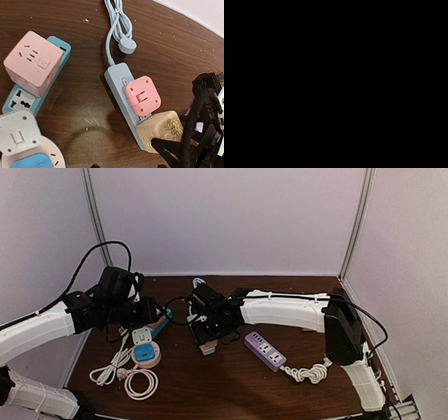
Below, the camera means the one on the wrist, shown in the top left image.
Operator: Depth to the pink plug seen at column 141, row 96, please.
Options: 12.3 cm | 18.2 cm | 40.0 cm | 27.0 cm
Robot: 27.0 cm
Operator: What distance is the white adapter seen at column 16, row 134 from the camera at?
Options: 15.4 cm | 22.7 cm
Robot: 15.4 cm
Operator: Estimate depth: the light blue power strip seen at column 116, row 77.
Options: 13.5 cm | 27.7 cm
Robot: 27.7 cm
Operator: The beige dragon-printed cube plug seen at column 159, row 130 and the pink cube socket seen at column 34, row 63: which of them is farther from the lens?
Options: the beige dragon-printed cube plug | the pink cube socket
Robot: the beige dragon-printed cube plug
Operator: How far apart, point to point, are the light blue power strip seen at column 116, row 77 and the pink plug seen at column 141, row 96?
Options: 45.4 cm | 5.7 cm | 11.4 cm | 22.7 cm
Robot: 5.7 cm
